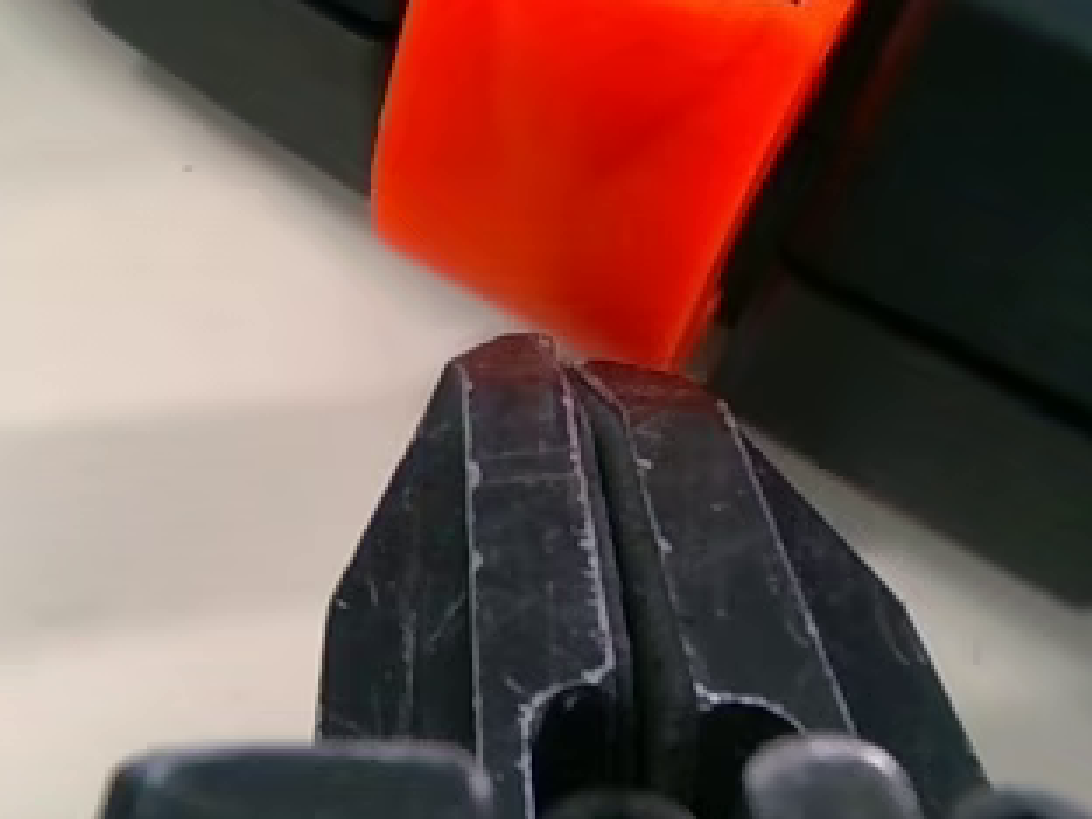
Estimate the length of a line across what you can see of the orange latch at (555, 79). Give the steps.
Physical size ≈ 2.8 cm
Opposite edges: (408, 10), (763, 177)
Size in pixels = √((763 - 408)² + (177 - 10)²) = 392 px
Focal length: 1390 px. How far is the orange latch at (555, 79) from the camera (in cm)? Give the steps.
Distance = focal length · physical size / size in pixels = 1390 · 2.8 / 392 = 9.9 cm
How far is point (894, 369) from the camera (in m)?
0.11
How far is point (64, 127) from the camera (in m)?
0.15
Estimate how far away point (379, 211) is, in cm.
10.8
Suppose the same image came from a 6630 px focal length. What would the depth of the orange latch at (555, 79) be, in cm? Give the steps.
Distance = focal length · physical size / size in pixels = 6630 · 2.8 / 392 = 47.4 cm
